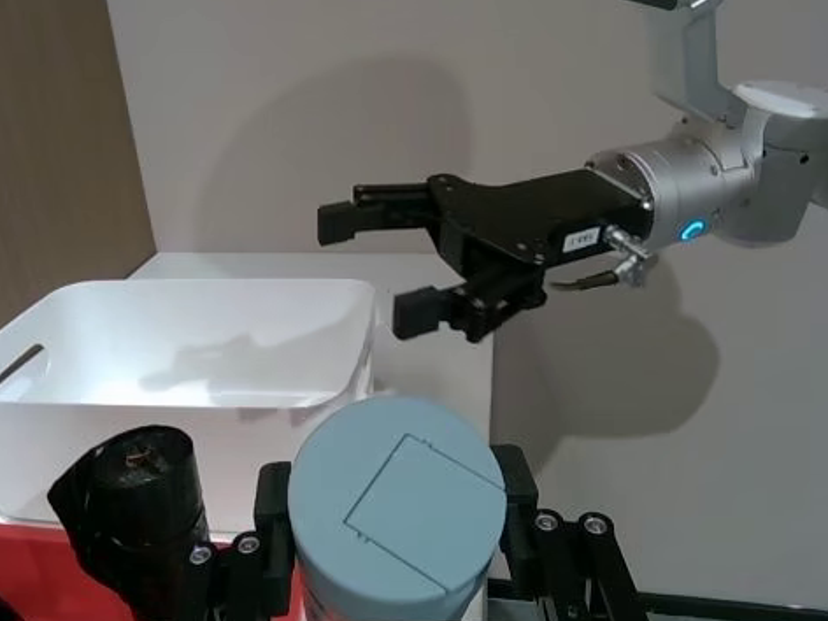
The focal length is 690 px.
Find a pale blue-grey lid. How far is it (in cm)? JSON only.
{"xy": [390, 504], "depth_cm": 15.7}
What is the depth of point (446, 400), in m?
0.626
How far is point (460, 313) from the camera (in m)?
0.275
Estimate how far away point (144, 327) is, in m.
0.640
